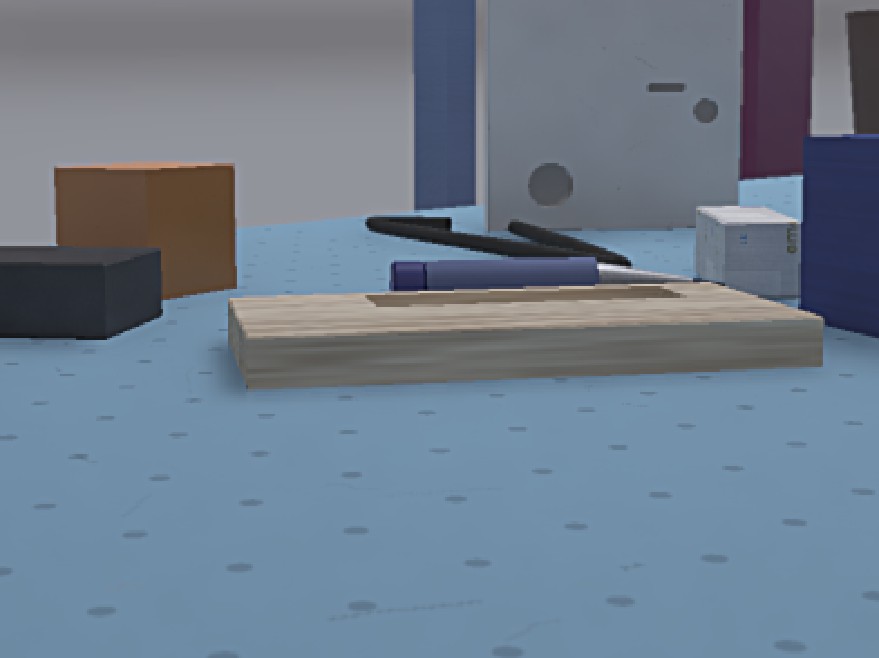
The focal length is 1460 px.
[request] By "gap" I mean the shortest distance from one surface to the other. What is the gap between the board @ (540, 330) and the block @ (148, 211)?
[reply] Approx. 8.4 centimetres.
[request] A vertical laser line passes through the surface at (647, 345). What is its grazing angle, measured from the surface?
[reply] Approx. 0 deg.
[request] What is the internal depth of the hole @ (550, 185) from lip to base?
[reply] Approx. 1.4 centimetres.
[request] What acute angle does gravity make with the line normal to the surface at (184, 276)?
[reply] Approx. 90 deg.
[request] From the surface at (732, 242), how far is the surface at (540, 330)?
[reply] Approx. 14.8 centimetres.
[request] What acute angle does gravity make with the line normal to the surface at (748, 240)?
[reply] Approx. 90 deg.
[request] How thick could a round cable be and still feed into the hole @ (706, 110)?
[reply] Approx. 1.2 centimetres.
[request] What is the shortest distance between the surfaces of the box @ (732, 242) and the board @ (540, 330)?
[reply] Approx. 5.4 centimetres.
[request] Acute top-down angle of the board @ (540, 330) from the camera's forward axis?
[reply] Approx. 78 deg.
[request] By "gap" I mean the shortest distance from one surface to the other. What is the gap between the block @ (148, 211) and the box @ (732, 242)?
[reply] Approx. 15.8 centimetres.
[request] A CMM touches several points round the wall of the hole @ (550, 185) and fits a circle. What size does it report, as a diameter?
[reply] Approx. 2.1 centimetres.
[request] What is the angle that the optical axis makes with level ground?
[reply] Approx. 9 deg.
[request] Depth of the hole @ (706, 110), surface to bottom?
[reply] Approx. 0.8 centimetres.
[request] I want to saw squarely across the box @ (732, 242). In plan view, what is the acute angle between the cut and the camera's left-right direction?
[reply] Approx. 2 deg.
